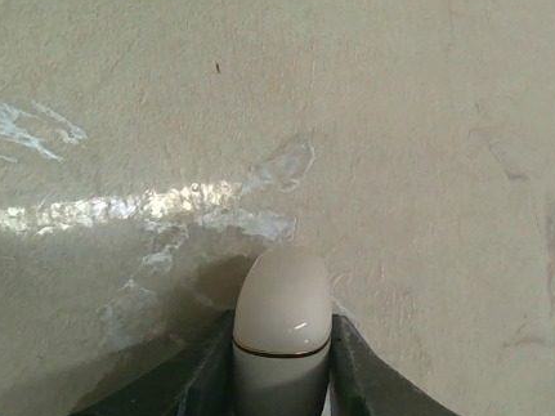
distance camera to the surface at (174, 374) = 93 millimeters
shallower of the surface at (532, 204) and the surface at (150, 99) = the surface at (150, 99)
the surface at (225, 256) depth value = 153 millimeters
